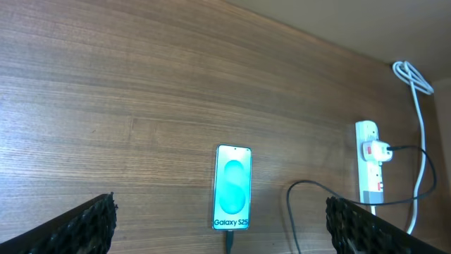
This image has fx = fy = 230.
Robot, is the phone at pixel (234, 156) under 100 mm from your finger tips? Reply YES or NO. NO.
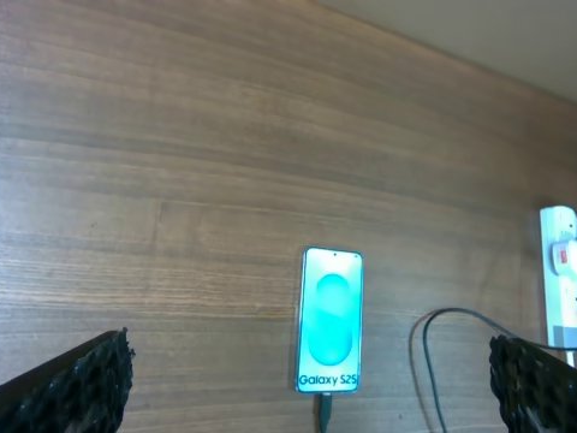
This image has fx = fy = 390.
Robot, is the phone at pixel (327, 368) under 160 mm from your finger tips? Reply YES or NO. NO.
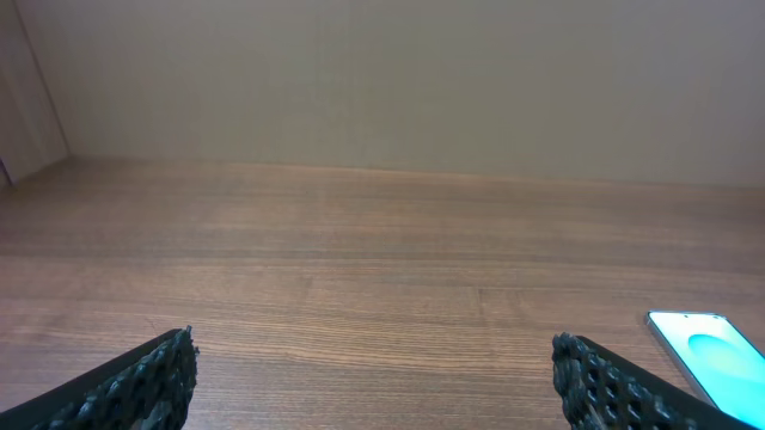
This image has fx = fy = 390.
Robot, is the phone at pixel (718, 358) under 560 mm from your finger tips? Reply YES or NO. YES.
